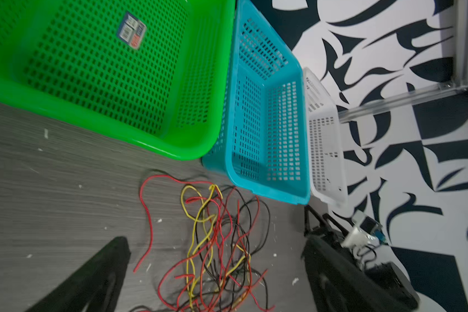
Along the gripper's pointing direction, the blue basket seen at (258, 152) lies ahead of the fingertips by 34.9 cm.
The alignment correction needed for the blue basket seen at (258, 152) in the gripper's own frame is 11.6 cm right and 14.4 cm down.
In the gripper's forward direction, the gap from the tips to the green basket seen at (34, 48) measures 17.2 cm.
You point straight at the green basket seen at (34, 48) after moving 20.3 cm left and 8.3 cm up.
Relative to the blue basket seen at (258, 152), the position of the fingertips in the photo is lower.
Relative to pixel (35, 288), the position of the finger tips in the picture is higher.
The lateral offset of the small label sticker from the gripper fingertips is 12.7 cm left.
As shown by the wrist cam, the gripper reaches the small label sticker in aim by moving up.
